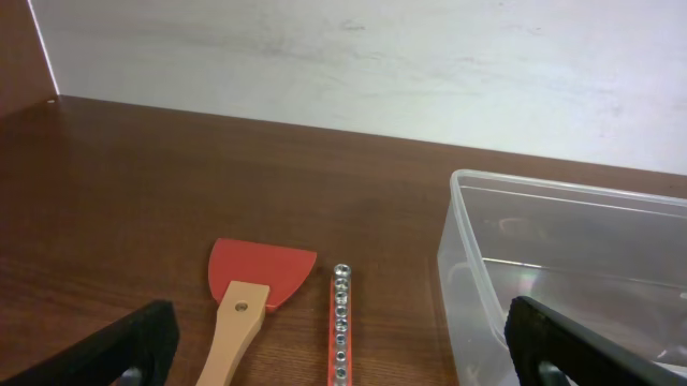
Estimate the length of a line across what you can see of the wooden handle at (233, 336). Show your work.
Real size ≈ 2.6 cm
Endpoints: (215, 331), (250, 341)
Apparent size = sqrt((250 - 215)^2 + (341 - 331)^2) = 36 px
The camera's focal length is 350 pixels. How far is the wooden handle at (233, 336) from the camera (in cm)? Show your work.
Depth = focal length * real size / apparent size = 350 * 2.6 / 36 = 25.3 cm
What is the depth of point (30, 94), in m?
0.572
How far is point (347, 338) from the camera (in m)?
0.269
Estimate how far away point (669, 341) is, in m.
0.309
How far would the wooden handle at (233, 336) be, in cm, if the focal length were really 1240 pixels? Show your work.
Depth = focal length * real size / apparent size = 1240 * 2.6 / 36 = 89.6 cm
